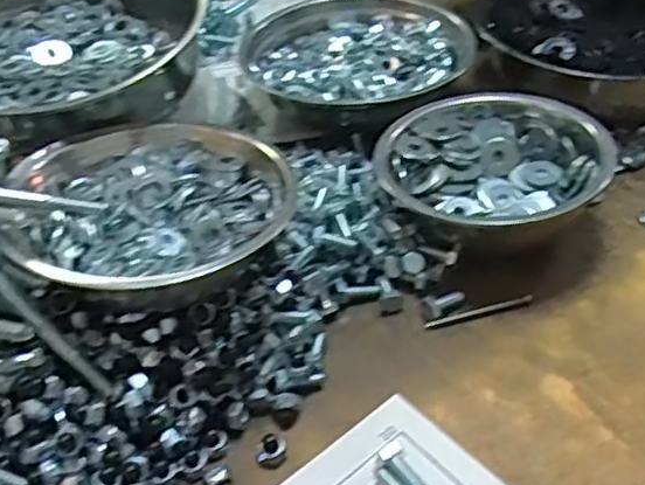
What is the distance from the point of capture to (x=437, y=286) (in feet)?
1.78

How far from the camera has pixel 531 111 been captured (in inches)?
24.02

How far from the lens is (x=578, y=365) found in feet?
1.61

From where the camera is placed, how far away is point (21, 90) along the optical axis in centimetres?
57.9

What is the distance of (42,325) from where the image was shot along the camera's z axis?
442 mm

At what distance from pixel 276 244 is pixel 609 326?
23.9 cm

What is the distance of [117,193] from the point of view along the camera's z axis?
0.51m

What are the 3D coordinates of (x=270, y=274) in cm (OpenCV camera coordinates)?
(-3.6, 2.2, 51.1)

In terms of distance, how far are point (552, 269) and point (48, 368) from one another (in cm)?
35.6

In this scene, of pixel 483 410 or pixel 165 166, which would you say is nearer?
pixel 483 410

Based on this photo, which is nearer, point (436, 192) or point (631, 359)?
point (631, 359)

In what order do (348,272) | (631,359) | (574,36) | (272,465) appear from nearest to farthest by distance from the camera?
(272,465) → (631,359) → (348,272) → (574,36)

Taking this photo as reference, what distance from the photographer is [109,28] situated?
65.7cm

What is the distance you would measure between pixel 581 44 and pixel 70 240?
0.48 m

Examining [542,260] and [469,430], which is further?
[542,260]

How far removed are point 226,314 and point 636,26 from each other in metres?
0.54

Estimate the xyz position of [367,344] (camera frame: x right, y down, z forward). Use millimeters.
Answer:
(31, 71, 518)

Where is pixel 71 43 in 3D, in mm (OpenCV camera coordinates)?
(-215, -170, 639)

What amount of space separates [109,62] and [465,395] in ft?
1.30

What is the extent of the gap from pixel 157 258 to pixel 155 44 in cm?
27.0

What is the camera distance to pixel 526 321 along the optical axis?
521mm

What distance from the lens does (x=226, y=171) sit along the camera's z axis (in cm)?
53.5

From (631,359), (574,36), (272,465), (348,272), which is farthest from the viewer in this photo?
(574,36)
